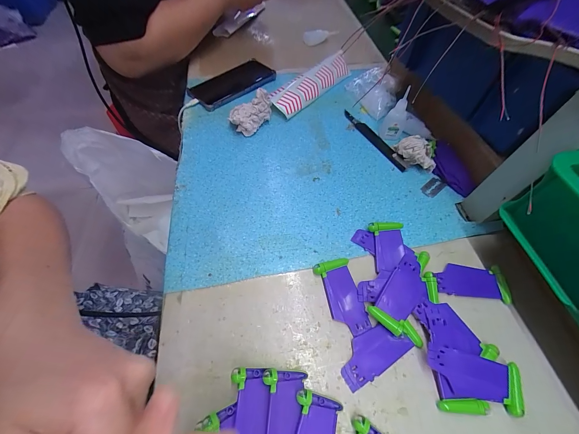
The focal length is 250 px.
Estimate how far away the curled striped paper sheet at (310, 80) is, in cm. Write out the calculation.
Edge pixels: (275, 107), (344, 59)
Real span across the line of sight ≈ 16.5 cm
Span in pixels = √((344 − 275)² + (107 − 59)²) = 84 px
Depth = focal length × real span / span in pixels = 250 × 16.5 / 84 = 49.1 cm
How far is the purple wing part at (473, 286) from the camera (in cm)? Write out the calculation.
Edge pixels: (434, 274), (507, 286)
Real span across the line of sight ≈ 8.9 cm
Span in pixels = √((507 − 434)² + (286 − 274)²) = 74 px
Depth = focal length × real span / span in pixels = 250 × 8.9 / 74 = 30.1 cm
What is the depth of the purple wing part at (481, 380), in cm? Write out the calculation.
Edge pixels: (428, 365), (522, 387)
Real span across the line of sight ≈ 9.2 cm
Span in pixels = √((522 − 428)² + (387 − 365)²) = 97 px
Depth = focal length × real span / span in pixels = 250 × 9.2 / 97 = 23.7 cm
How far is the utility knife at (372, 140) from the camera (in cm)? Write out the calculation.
Edge pixels: (344, 111), (405, 169)
Real span across the line of sight ≈ 14.6 cm
Span in pixels = √((405 − 344)² + (169 − 111)²) = 84 px
Depth = focal length × real span / span in pixels = 250 × 14.6 / 84 = 43.5 cm
